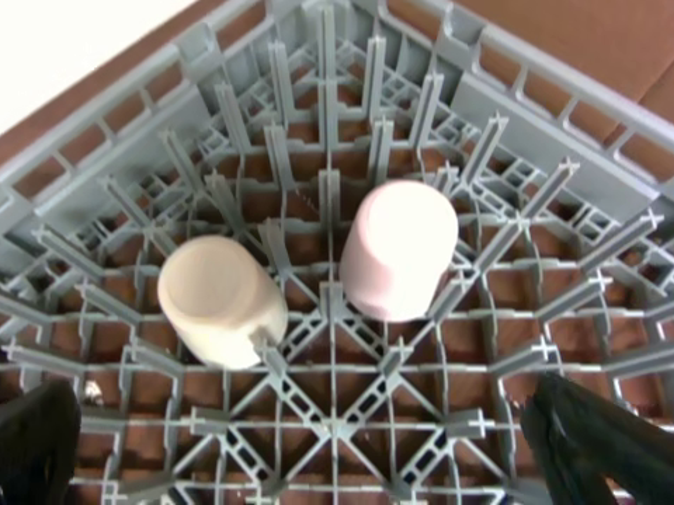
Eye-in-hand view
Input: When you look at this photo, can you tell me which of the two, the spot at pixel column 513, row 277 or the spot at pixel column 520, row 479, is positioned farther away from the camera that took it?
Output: spot at pixel column 513, row 277
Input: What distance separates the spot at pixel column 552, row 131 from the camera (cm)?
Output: 34.8
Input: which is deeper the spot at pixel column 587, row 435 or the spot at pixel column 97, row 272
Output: spot at pixel column 97, row 272
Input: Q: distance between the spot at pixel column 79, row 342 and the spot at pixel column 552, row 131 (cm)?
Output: 39.3
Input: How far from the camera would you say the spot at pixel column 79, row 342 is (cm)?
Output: 33.8
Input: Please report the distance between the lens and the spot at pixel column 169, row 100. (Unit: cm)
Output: 35.4
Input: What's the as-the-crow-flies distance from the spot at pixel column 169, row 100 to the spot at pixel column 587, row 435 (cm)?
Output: 36.0
